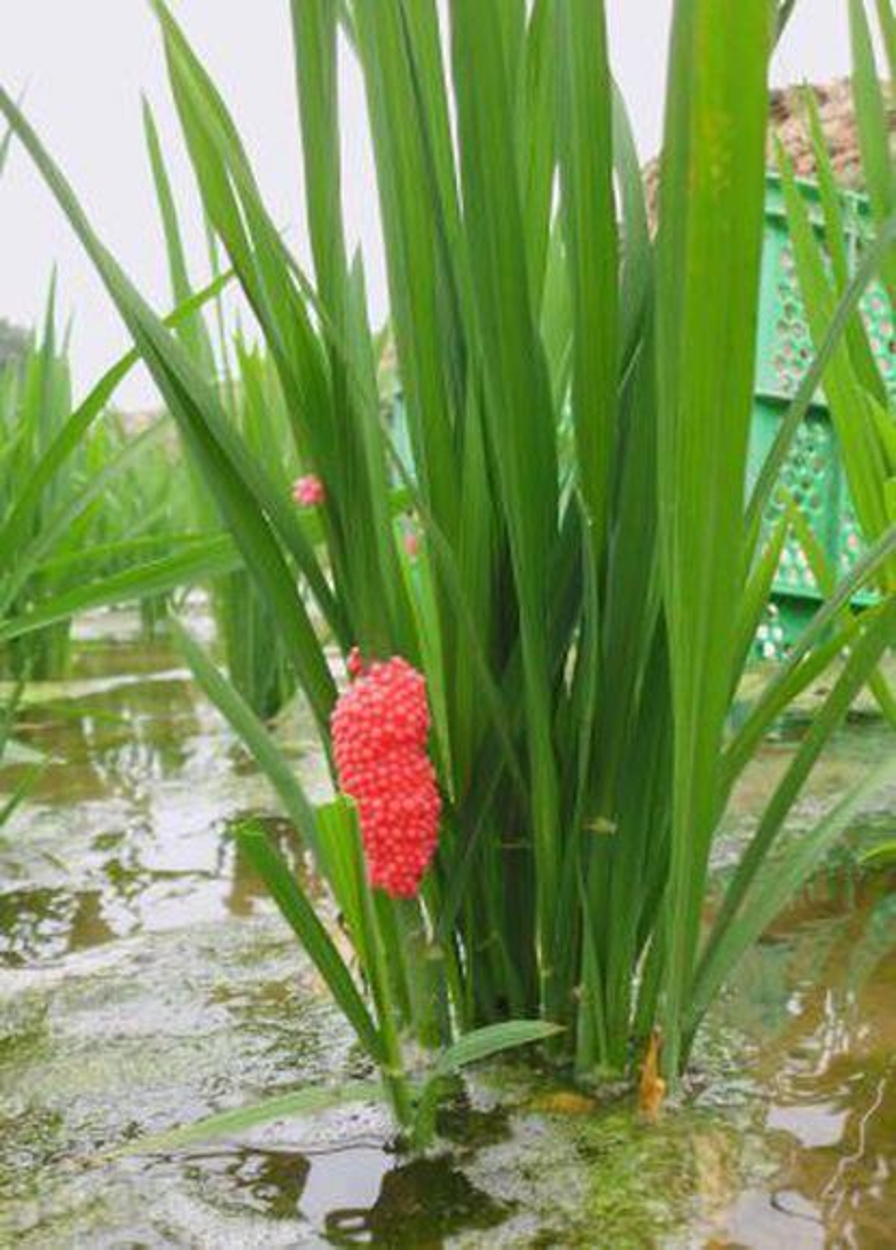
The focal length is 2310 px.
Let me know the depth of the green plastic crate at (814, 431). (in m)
1.460 meters
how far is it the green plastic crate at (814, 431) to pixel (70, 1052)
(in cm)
77.5 centimeters
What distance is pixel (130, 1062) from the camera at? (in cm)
82.7 centimeters
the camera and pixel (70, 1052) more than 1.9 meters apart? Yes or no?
No
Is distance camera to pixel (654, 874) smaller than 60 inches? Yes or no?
Yes
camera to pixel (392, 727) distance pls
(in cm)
74.6 centimeters
